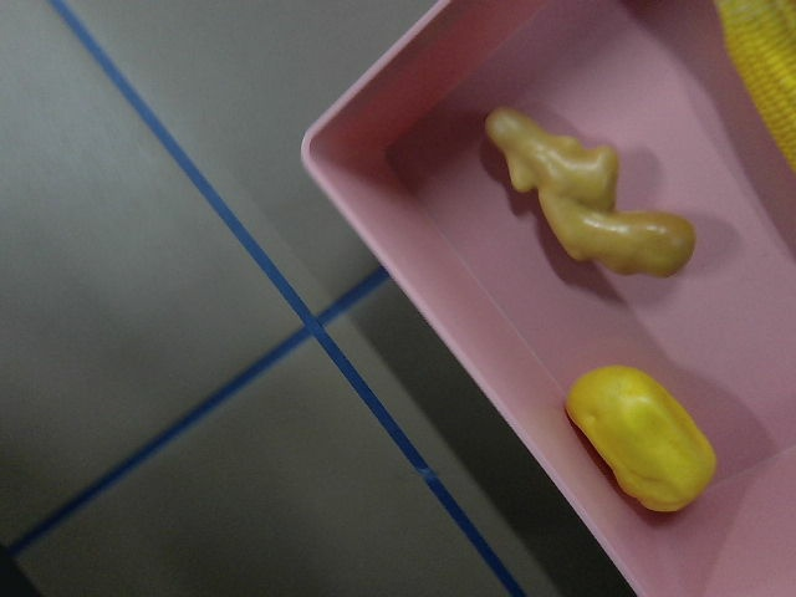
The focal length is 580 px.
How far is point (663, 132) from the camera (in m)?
0.329
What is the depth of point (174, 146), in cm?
41.0
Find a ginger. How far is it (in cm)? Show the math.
Position in the image: (590, 213)
Opposite edges: (494, 110), (667, 275)
Size in the image = sqrt((667 - 494)**2 + (275 - 110)**2) = 239 px
True size ~ 13.7 cm
Depth = focal length * true size / size in the image = 580 * 13.7 / 239 = 33.2 cm
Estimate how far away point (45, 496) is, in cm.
51.6
